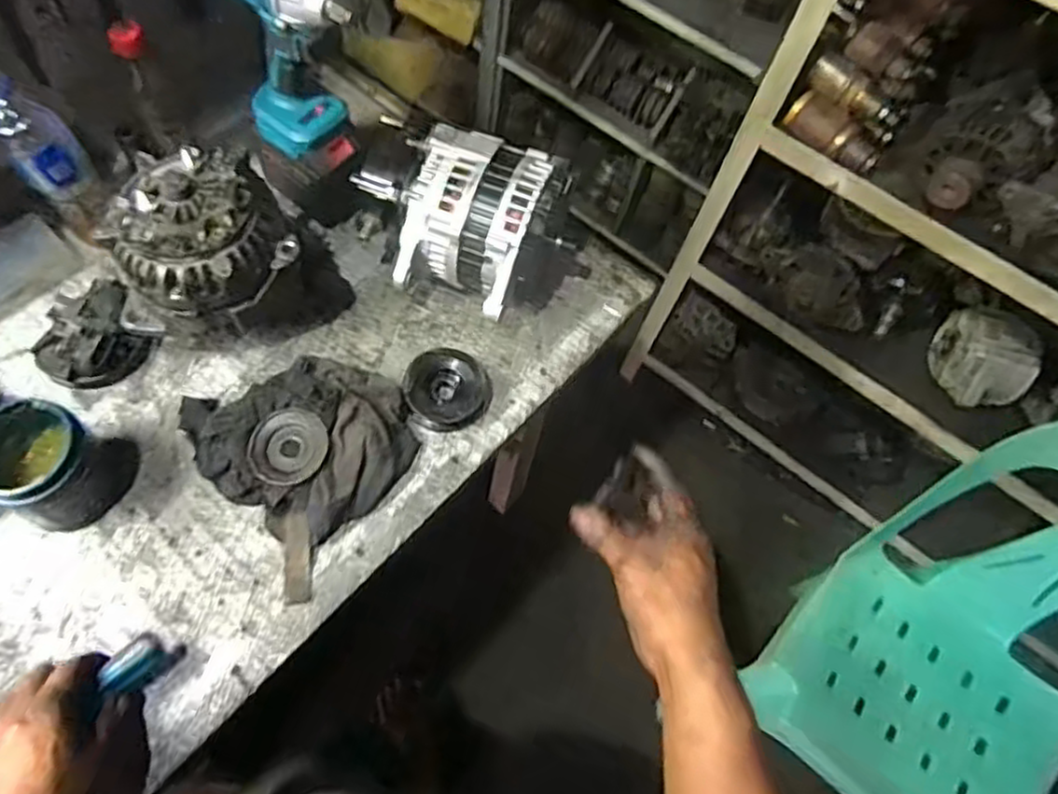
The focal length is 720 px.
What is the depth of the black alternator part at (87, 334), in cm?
72.5
